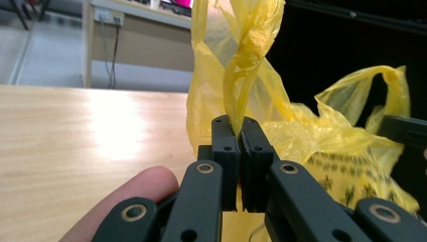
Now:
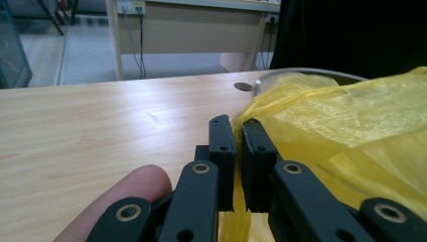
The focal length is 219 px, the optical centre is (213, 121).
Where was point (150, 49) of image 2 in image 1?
[123, 59]
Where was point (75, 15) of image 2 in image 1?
[44, 12]
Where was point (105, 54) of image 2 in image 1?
[73, 57]
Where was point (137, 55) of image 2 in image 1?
[108, 64]
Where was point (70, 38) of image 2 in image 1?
[36, 35]
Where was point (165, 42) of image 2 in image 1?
[139, 55]
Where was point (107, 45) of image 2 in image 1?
[77, 48]
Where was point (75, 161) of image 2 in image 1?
[35, 162]
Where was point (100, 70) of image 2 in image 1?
[65, 72]
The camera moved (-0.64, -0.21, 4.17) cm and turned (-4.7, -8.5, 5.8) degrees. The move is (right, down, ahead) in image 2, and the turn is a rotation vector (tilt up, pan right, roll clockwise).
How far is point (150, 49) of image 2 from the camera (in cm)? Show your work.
In image 1: (123, 59)
Lens distortion: small
With the camera's turn undone = (123, 59) rotated by (4.7, 8.5, -5.8) degrees = (151, 50)
Disparity in x = 151 - 150 = 1 px, too small to triangulate
Depth ≈ 155.8 cm
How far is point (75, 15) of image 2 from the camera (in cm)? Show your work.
In image 1: (44, 12)
Lens distortion: small
With the camera's turn undone = (44, 12) rotated by (4.7, 8.5, -5.8) degrees = (76, 16)
Disparity in x = 76 - 75 = 1 px, too small to triangulate
Depth ≈ 320.9 cm
